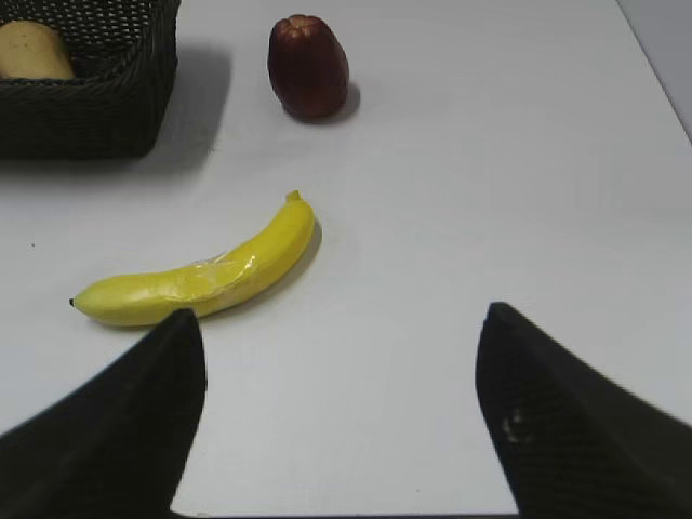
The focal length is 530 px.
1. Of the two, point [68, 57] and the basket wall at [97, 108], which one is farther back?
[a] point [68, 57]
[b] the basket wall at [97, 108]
[a]
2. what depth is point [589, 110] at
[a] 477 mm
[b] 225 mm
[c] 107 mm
[a]
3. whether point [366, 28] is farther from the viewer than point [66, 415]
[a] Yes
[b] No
[a]
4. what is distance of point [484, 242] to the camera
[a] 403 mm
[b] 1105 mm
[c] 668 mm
[a]
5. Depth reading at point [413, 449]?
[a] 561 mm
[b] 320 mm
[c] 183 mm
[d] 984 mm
[b]
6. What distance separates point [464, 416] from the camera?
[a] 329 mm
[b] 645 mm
[a]
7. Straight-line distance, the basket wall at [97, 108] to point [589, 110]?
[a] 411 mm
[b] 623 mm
[a]
